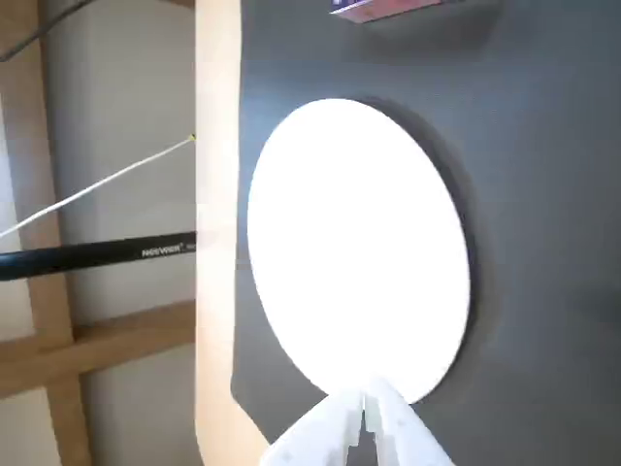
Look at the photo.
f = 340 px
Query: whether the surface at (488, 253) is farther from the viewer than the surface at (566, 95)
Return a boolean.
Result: true
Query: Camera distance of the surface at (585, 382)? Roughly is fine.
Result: about 5 inches
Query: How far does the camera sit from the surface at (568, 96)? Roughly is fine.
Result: about 5 inches
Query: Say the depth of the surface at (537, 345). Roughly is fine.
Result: about 6 inches
